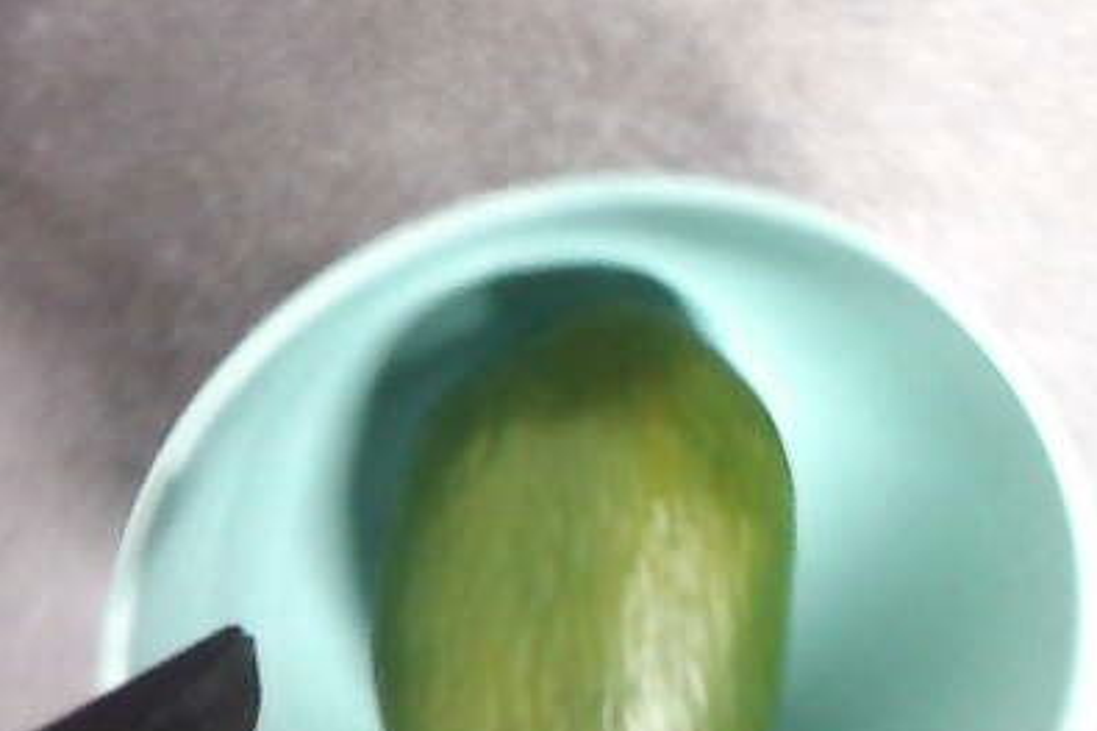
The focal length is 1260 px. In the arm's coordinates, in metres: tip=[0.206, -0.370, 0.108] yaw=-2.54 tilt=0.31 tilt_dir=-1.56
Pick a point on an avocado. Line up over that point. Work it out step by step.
Avocado: pixel (584, 598)
Spot straight below the gripper: (685, 555)
Gap right in the image ≈ -0.013 m
Gap up in the image ≈ -0.006 m
Image right, in the arm's axes = (cos(yaw), sin(yaw)) = (cos(-2.54), sin(-2.54)) = (-0.824, -0.566)
Image up, in the arm's axes = (-sin(yaw), cos(yaw)) = (0.566, -0.824)
Move = gap right · image right + gap up · image up = -0.013 · (-0.824, -0.566) + (-0.006) · (0.566, -0.824) = (0.007, 0.012) m
Target = tip + move = (0.206, -0.370) + (0.007, 0.012) = (0.213, -0.358) m
Distance to move = √(0.007² + 0.012²) = 0.014 m
Lined up before the move (within 0.02 m)? 0.014 < 0.02, so yes
